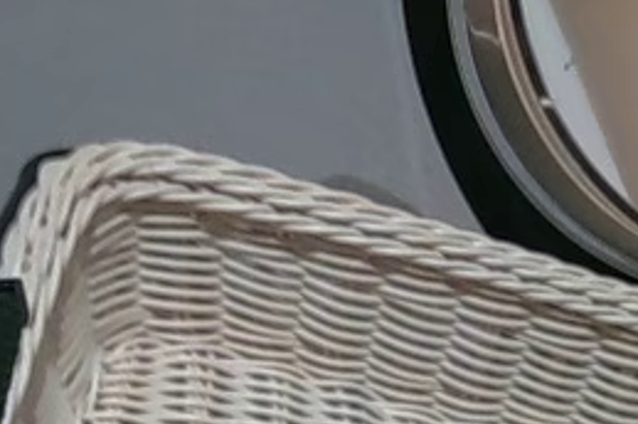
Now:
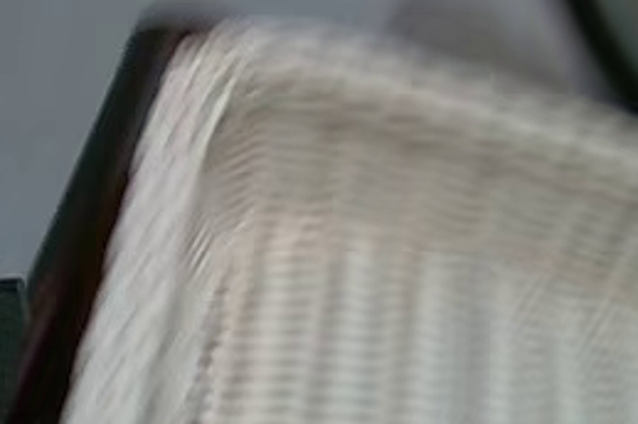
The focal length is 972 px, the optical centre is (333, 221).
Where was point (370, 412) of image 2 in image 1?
out of view
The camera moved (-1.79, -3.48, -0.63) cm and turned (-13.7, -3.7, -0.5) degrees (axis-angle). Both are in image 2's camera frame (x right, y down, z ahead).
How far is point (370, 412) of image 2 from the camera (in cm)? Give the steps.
Same point in image 1: out of view, so can't triangulate
Depth ≈ 30.1 cm
